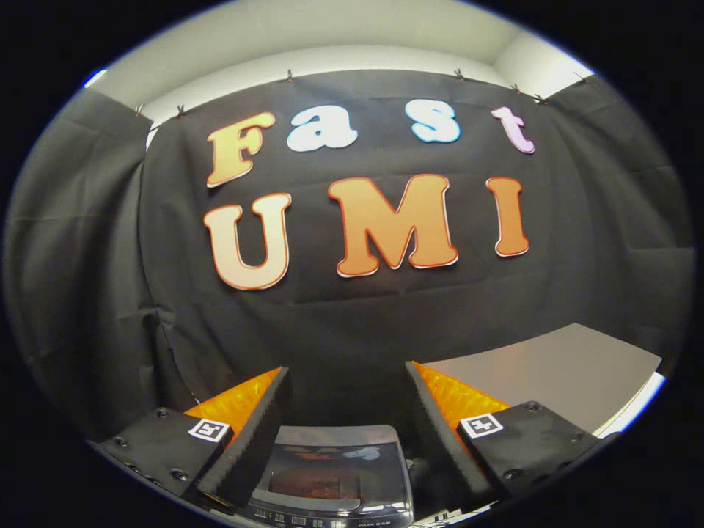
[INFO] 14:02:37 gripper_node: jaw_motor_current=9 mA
Prompt: Point column 151, row 200 — depth? (in m)
Response: 0.666 metres

Prompt: Please estimate how far point column 199, row 124 lies from point column 188, row 224. (in m)
Response: 0.545 metres

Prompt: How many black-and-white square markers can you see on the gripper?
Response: Two

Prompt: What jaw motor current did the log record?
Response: The log recorded a jaw motor current of 9 mA.

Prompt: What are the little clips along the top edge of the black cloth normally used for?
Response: Holding fabric in place

Prompt: Find the distance between the black cloth wall at column 342, row 323 and point column 324, row 419. (in m)
Response: 0.480 metres

Prompt: For this image, is the black cloth wall at column 342, row 323 less than 0.36 metres away from the camera?
Response: no

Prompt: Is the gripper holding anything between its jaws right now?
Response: No, the gripper's jaws are open and holding nothing.

